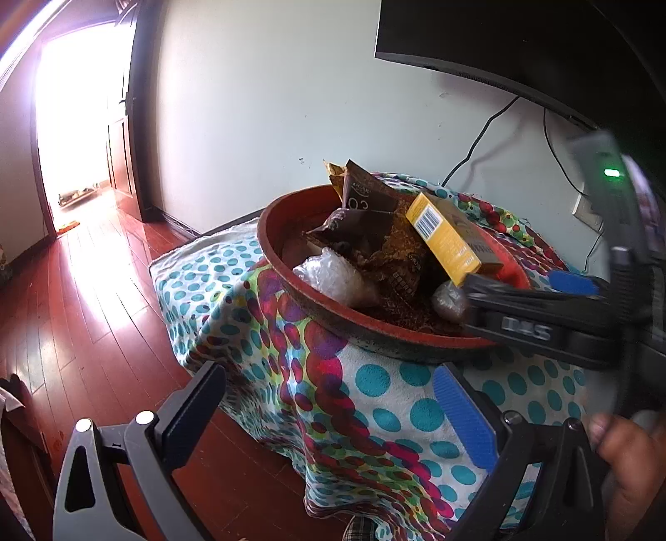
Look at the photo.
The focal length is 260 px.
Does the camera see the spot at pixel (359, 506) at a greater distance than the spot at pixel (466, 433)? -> yes
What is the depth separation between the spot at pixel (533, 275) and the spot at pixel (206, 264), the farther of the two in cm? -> 14.3cm
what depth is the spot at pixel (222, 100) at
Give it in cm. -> 72.6cm
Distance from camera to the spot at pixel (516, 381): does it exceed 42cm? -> no
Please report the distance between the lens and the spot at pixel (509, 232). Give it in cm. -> 44.4cm
